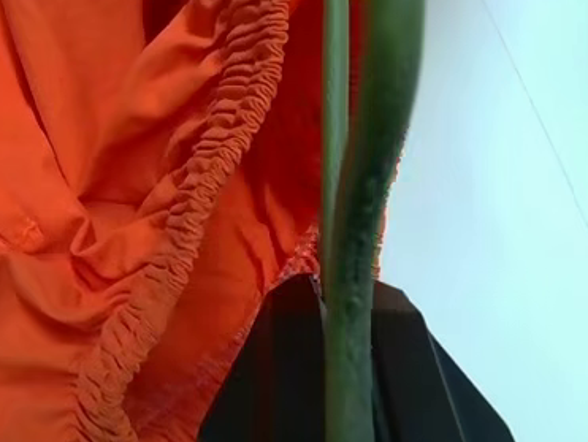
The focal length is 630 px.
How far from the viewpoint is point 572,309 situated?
0.29 m

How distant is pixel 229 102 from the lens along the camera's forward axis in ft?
0.38

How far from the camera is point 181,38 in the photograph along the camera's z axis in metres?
0.13

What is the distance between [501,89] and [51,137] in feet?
0.77

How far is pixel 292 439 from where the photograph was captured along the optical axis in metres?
0.06

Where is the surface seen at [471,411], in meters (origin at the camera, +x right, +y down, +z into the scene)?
(0.019, 0.020, 0.067)

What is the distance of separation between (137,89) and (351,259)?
91 mm

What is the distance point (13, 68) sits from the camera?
0.16 m

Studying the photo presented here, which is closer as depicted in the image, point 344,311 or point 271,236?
point 344,311

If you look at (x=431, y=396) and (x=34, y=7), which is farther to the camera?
(x=34, y=7)

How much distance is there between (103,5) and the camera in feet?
0.54

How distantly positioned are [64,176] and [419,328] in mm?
104

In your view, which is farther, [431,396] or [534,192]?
[534,192]

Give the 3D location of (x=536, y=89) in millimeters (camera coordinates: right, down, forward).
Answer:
(127, -69, 335)

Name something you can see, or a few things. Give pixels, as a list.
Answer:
- thin bare olive wire hanger (358, 168)

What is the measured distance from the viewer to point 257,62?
111mm

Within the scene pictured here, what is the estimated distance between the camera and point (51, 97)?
0.15 meters

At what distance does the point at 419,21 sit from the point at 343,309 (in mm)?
29
